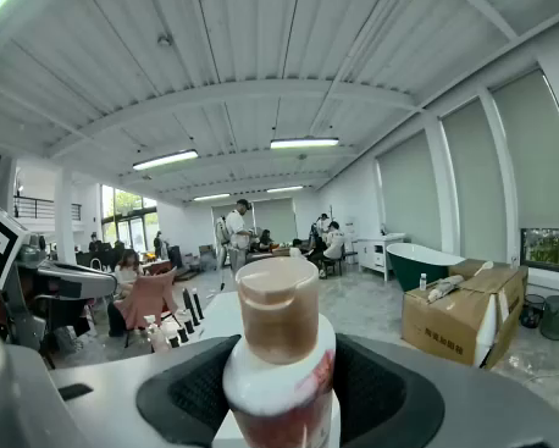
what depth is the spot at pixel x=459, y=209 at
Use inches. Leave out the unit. 76.5
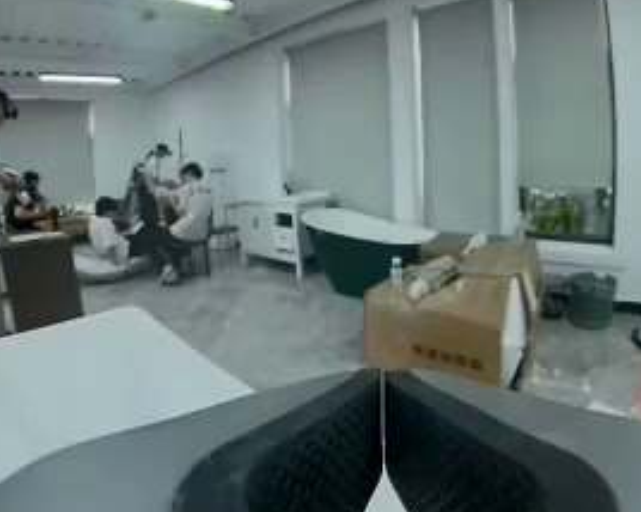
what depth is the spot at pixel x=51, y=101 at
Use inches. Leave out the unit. 182.6
